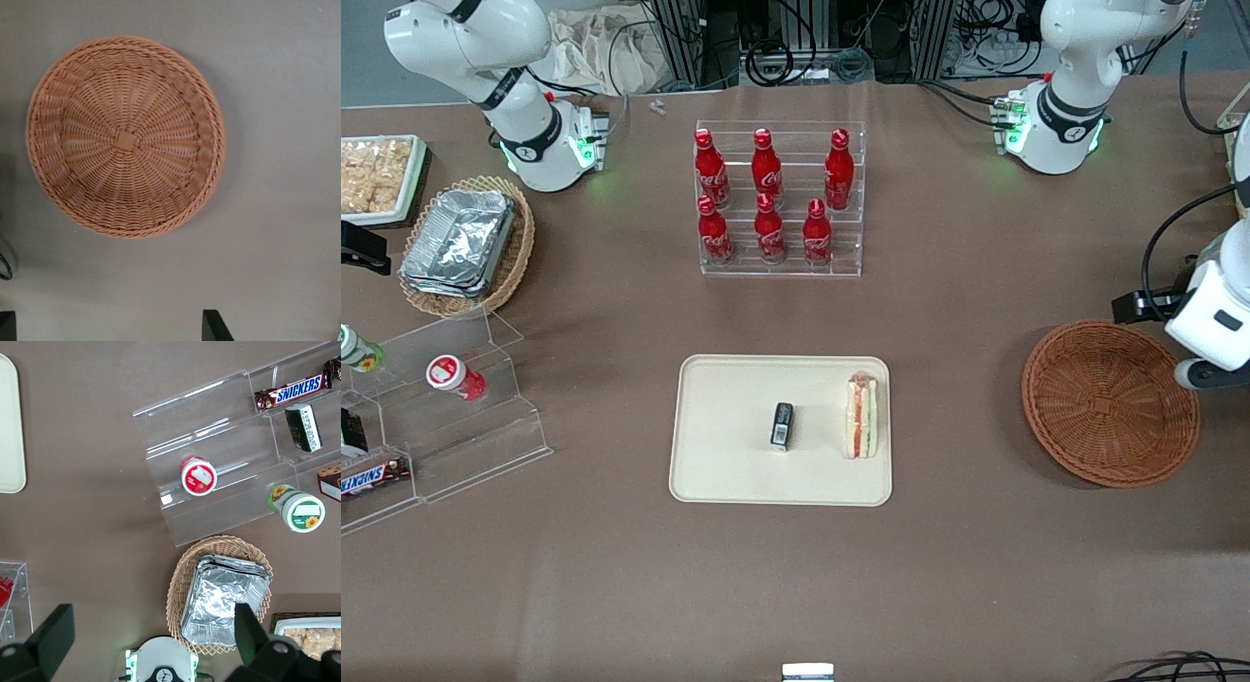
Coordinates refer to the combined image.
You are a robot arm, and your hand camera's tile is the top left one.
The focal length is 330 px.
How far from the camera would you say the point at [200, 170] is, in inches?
19.3 in
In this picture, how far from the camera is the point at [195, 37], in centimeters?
47.3 cm
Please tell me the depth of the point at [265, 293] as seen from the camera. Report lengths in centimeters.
57.7 cm
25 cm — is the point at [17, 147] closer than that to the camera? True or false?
false
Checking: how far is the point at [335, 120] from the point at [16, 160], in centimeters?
51.3 cm
